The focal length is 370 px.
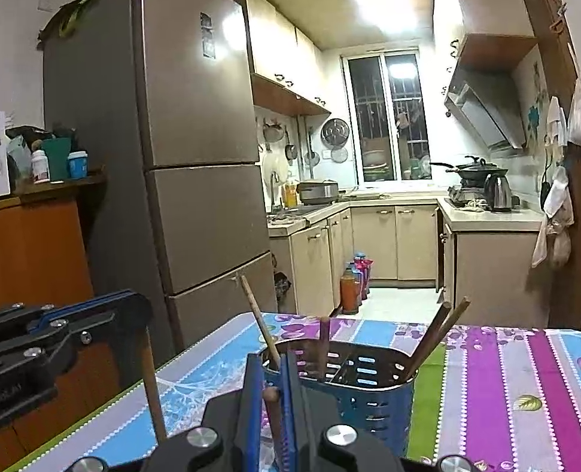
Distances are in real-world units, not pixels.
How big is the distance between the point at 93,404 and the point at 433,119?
11.536ft

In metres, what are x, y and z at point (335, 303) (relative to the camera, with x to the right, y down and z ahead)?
(0.333, 0.494, 2.664)

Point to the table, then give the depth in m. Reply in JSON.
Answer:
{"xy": [539, 390], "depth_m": 0.407}

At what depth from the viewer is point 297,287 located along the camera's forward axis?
6.389 feet

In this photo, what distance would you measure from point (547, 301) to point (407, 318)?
3.921 ft

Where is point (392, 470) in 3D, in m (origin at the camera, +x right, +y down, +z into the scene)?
(0.022, 0.048, 0.063)

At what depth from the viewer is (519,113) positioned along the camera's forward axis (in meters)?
1.872

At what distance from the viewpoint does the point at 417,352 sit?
26.3cm

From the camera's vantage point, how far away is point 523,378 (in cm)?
44.5

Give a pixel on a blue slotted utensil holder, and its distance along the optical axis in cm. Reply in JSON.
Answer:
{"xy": [368, 398], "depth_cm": 27.8}

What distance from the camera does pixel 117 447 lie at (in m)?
0.392

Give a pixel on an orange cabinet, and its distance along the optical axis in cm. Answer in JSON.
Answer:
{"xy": [18, 264], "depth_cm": 75.4}

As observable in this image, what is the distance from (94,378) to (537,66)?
229.9cm

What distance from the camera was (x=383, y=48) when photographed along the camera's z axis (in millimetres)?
3263

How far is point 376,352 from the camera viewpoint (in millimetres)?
338

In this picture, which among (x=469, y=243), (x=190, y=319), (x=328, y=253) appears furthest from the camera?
(x=328, y=253)

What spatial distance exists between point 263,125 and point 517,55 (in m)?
1.987

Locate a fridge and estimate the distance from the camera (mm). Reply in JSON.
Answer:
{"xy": [186, 169], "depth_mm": 1034}

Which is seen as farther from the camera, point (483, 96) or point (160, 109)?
point (483, 96)

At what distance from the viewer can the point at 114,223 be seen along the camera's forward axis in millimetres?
1023
